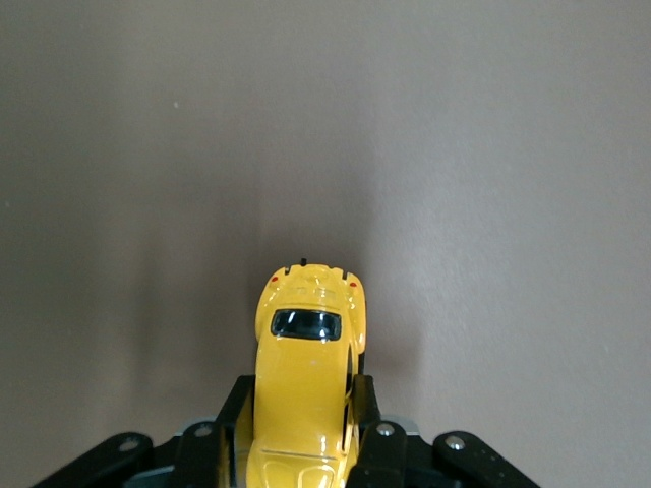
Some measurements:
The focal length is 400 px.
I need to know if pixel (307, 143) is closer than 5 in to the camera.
No.
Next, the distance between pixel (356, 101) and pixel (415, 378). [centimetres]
12.7 cm.
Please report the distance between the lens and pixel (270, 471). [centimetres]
13.2 cm.
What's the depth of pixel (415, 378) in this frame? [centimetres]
17.6 cm.
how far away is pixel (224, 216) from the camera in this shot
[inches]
7.0 in.
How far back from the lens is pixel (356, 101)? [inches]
6.9 in.
